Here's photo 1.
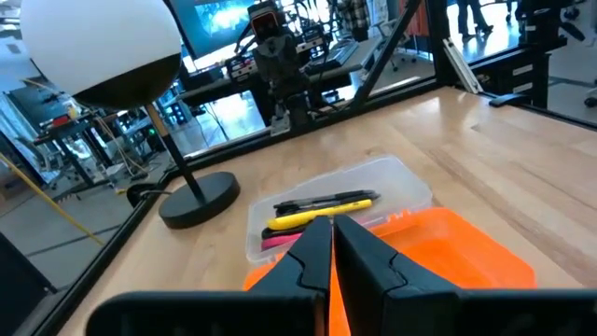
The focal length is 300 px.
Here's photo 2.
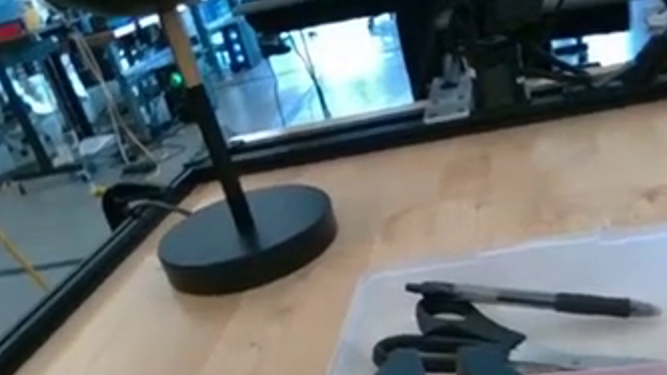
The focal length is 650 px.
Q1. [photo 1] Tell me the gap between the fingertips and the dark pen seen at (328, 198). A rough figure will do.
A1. 311 mm.

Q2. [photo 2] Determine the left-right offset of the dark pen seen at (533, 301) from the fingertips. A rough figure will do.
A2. Right 80 mm.

